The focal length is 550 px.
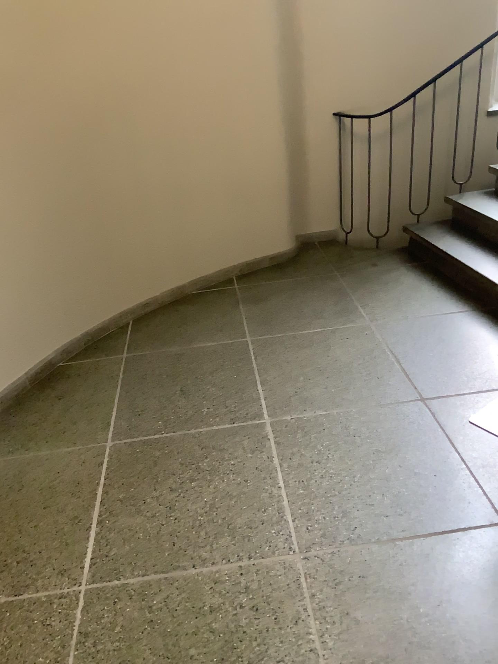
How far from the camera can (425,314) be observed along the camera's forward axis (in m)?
3.08

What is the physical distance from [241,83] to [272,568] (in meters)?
2.77

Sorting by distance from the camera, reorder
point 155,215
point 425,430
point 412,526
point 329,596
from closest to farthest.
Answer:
point 329,596, point 412,526, point 425,430, point 155,215

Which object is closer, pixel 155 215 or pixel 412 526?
pixel 412 526

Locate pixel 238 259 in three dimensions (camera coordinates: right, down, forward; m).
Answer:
(-0.06, -0.45, 3.81)

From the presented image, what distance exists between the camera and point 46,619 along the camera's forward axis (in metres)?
1.62

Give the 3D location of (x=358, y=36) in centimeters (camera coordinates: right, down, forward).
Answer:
(73, -191, 365)

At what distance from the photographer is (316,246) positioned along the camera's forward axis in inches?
164

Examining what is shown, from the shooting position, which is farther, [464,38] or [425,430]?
[464,38]

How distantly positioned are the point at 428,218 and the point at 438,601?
3.21 meters

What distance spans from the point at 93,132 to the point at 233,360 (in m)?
1.39

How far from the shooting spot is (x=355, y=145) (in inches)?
157

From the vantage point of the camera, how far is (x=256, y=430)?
2.31 meters

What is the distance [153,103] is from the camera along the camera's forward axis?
3.07m

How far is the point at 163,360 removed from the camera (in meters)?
2.88

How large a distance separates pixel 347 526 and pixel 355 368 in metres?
0.97

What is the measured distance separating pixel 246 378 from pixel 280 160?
5.75ft

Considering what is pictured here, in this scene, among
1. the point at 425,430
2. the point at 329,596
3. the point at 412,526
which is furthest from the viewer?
the point at 425,430

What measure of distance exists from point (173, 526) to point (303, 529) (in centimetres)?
44

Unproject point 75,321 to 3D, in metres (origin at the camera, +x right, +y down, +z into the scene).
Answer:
(-0.95, -0.02, 3.02)

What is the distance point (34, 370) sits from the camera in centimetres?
278

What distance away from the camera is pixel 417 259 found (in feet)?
12.4

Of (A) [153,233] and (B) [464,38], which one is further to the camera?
(B) [464,38]
